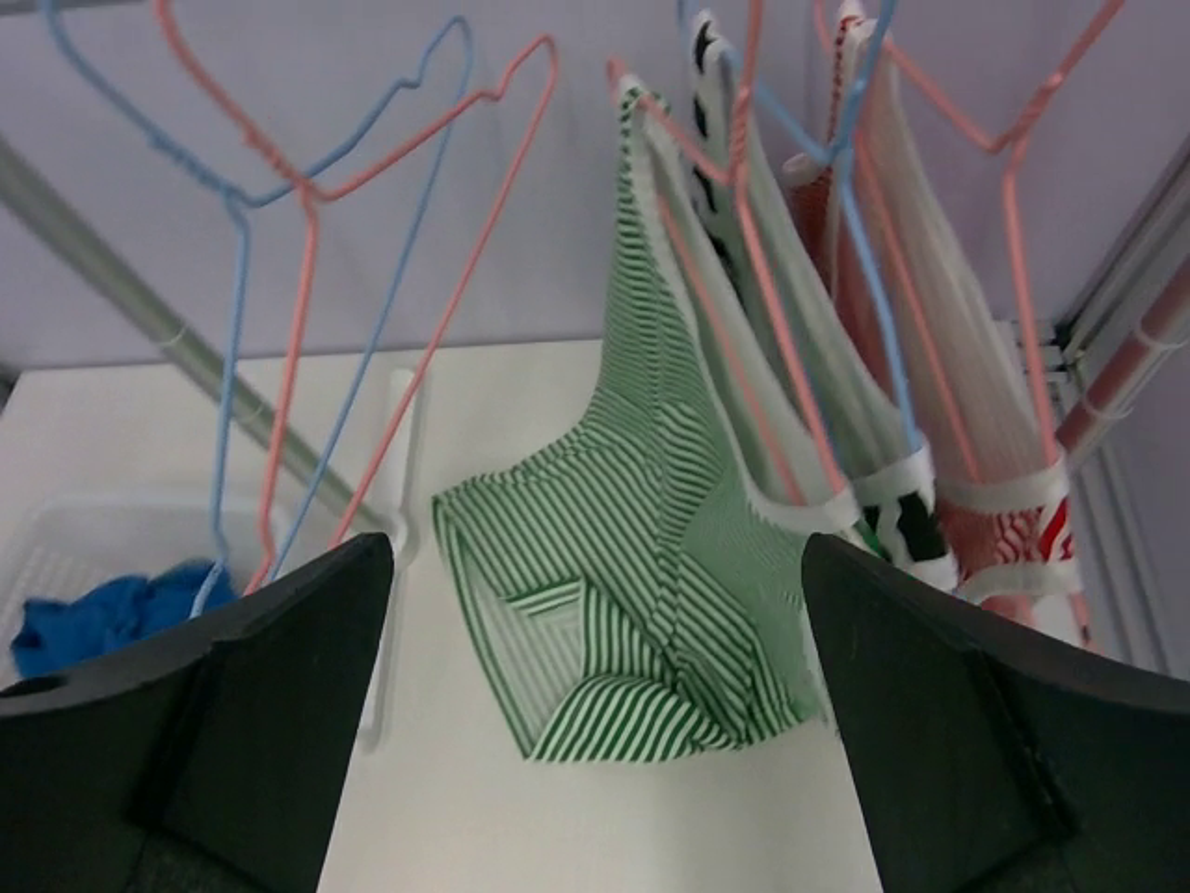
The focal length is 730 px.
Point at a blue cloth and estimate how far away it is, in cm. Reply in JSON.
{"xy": [131, 609], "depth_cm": 57.8}
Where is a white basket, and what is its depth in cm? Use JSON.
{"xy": [80, 540], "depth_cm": 65.9}
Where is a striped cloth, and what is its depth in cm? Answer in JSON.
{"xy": [625, 566], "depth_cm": 63.2}
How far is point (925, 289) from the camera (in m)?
0.35
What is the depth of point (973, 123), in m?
0.52
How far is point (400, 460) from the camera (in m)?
0.71
